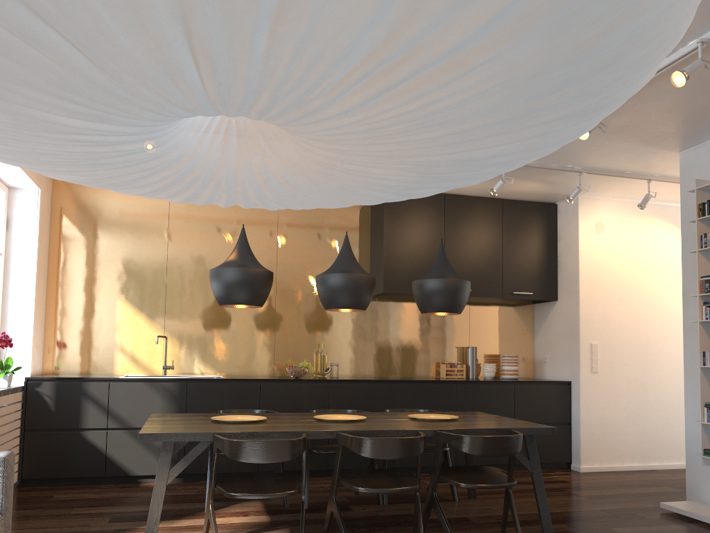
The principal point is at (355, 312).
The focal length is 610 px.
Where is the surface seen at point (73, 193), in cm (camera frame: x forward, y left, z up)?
(581, 267, 113)

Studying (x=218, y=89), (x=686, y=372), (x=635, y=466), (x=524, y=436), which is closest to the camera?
(x=218, y=89)

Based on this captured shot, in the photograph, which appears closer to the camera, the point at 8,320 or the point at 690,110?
the point at 690,110

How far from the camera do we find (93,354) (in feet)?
18.9

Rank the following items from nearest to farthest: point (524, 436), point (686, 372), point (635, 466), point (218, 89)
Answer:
point (218, 89) < point (524, 436) < point (686, 372) < point (635, 466)

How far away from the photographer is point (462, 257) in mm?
6282

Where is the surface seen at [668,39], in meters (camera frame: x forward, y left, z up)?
(0.88, -0.45, 0.39)

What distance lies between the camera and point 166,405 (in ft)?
17.2

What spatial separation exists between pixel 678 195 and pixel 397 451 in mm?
4648

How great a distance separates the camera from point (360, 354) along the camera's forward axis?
6430mm

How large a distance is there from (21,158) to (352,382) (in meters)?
4.69

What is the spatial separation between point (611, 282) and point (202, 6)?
631 cm

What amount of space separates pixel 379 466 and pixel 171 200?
15.1 ft

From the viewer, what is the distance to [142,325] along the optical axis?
589cm

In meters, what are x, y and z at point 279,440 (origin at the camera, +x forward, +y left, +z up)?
(3.13, 0.39, -0.65)

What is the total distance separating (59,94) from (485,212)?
232 inches

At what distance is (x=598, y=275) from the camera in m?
6.25

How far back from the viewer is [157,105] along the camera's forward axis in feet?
2.81

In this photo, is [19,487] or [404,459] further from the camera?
[404,459]

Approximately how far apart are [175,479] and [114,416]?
75cm

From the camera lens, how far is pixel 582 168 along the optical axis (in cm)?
539

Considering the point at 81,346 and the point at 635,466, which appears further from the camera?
the point at 635,466

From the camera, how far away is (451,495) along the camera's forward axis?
495 centimetres
